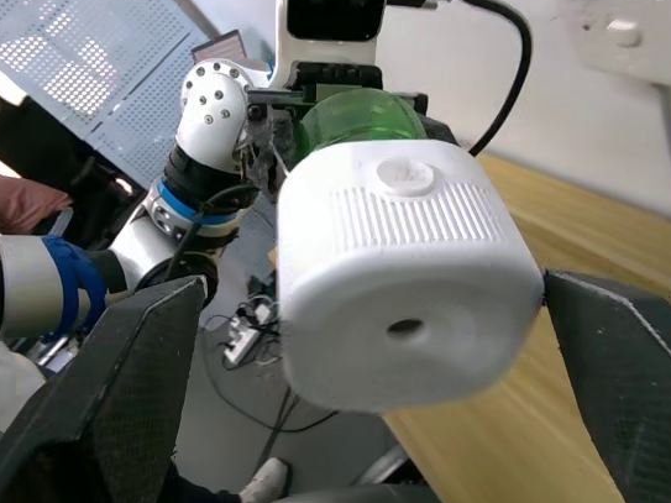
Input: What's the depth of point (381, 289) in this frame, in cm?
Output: 8.9 cm
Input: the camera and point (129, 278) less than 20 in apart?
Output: yes
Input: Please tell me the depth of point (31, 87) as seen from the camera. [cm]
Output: 114.2 cm
